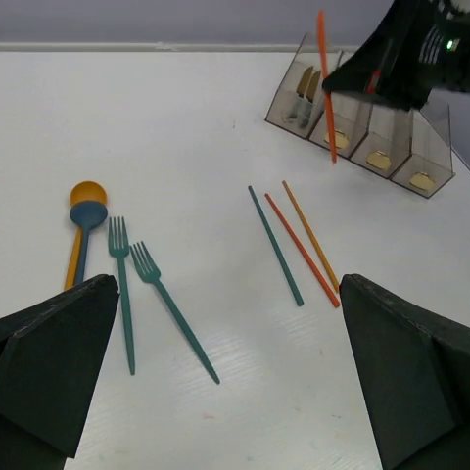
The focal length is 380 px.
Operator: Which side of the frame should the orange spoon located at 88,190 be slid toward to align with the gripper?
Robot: right
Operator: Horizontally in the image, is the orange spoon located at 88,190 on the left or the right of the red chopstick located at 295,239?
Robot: left
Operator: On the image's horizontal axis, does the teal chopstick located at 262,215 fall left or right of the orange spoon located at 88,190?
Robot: right
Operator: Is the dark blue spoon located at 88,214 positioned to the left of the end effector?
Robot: yes
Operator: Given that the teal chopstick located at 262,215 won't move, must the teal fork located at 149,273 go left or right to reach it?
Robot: right
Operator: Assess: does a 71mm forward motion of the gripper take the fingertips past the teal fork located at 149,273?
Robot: no
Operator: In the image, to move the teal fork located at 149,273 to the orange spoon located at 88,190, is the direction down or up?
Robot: up
